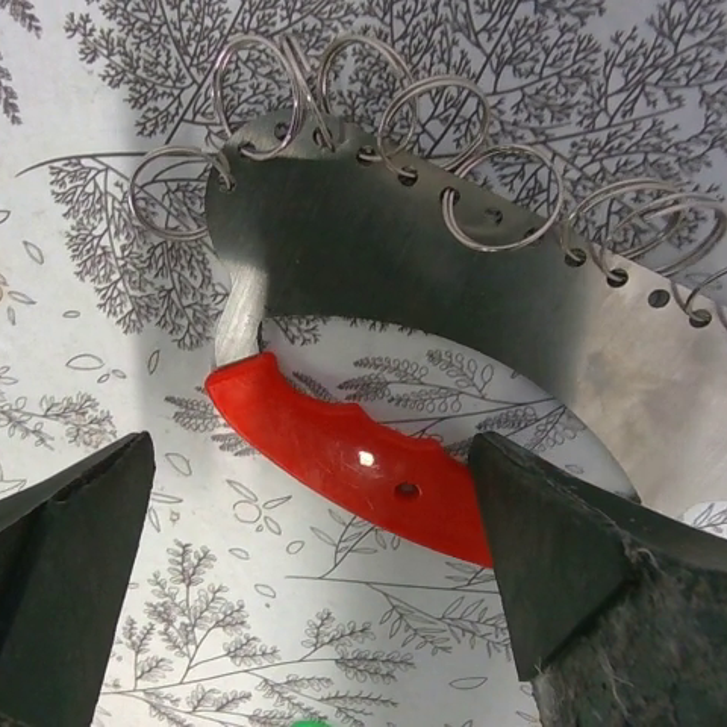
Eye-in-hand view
Of the red curved tag and the grey metal strip, which is nearer to your fingertips? Tell me briefly.
Answer:
The red curved tag.
